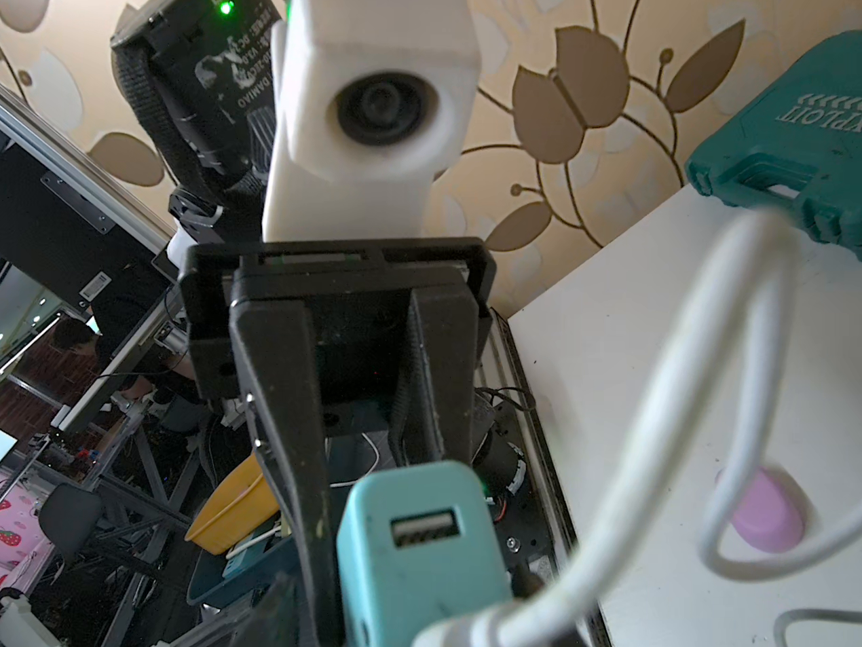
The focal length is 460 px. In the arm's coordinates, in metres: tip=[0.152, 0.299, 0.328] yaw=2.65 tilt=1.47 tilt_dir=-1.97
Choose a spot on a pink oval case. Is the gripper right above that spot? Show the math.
Pink oval case: pixel (765, 516)
Spot straight below the gripper: (400, 604)
Gap right in the picture ≈ 0.066 m
Gap up in the picture ≈ 0.158 m
Picture right, in the arm's axes = (cos(yaw), sin(yaw)) = (cos(2.65), sin(2.65)) = (-0.882, 0.472)
Picture up, in the arm's axes = (-sin(yaw), cos(yaw)) = (-0.472, -0.882)
Move = gap right · picture right + gap up · picture up = 0.066 · (-0.882, 0.472) + 0.158 · (-0.472, -0.882) = (-0.133, -0.108) m
Goal = tip + move = (0.152, 0.299) + (-0.133, -0.108) = (0.019, 0.191) m
Distance to move = √((-0.133)² + (-0.108)²) = 0.171 m
Lined up (within 0.02 m)? 0.171 ≥ 0.02, so no
